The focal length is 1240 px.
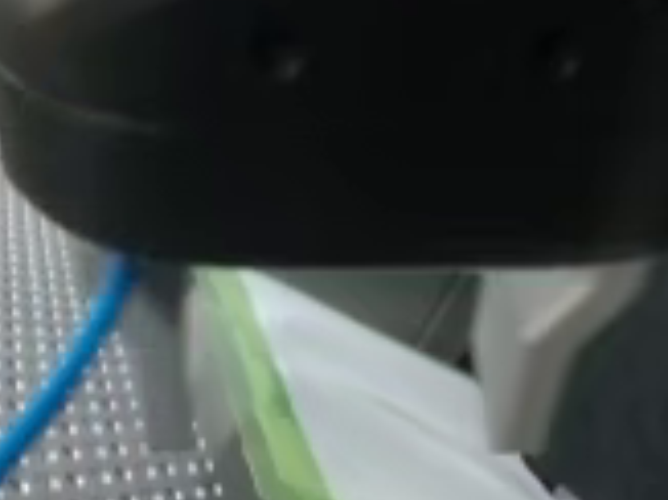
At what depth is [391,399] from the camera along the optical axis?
0.77 metres

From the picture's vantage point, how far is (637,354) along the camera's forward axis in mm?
901

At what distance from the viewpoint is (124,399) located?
0.49 m

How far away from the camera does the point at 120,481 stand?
0.41 metres

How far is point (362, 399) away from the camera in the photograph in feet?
2.37

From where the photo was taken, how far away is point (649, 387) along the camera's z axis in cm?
87.9

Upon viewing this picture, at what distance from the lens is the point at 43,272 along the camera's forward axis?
596 millimetres

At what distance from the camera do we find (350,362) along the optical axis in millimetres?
794

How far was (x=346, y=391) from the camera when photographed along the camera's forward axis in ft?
2.37
